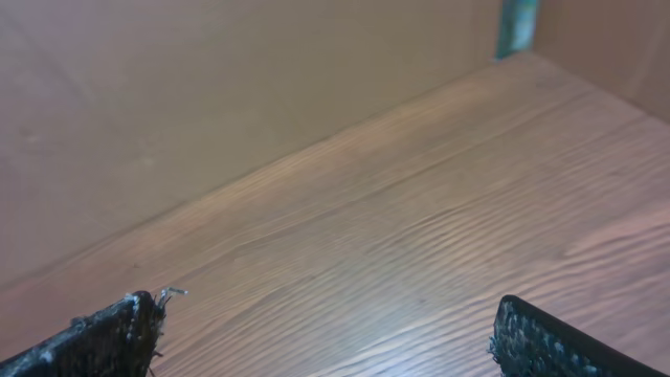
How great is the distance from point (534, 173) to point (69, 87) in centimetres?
66.0

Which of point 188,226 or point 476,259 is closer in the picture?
point 476,259

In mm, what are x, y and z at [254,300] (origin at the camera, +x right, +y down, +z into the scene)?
(-108, 159, 475)

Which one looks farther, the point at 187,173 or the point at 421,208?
the point at 187,173

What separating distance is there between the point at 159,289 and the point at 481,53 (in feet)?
2.313

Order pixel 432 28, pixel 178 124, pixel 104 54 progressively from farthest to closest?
1. pixel 432 28
2. pixel 178 124
3. pixel 104 54

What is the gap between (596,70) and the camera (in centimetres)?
55.1

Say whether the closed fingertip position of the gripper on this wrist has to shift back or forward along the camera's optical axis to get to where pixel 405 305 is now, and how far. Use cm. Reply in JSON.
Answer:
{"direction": "forward", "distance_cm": 32.2}

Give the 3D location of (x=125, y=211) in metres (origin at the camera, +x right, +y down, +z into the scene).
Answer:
(-0.378, 0.044, 0.615)

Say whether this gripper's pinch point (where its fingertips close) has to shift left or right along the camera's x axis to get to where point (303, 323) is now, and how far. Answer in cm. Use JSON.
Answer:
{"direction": "left", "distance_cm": 3.7}

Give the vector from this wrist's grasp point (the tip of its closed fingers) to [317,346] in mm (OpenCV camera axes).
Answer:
(-17, 160, 318)

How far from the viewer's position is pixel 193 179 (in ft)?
2.034

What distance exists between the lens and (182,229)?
601mm

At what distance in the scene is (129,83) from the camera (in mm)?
479

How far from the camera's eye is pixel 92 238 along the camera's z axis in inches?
24.76

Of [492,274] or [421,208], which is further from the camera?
[421,208]

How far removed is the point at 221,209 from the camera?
606 millimetres

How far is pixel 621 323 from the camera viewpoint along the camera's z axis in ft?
1.138

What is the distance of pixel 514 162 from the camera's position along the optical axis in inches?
19.92

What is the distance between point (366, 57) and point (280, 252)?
35.3 centimetres

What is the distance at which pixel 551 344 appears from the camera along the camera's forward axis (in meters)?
0.071

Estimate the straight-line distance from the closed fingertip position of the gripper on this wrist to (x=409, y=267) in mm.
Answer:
372

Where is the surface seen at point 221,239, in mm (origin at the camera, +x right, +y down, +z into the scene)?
(-184, 87, 563)

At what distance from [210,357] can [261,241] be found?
0.175 metres

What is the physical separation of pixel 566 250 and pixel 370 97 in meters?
0.392

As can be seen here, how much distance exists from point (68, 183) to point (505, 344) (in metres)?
0.659

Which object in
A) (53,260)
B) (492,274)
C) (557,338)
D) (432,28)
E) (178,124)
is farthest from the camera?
(53,260)
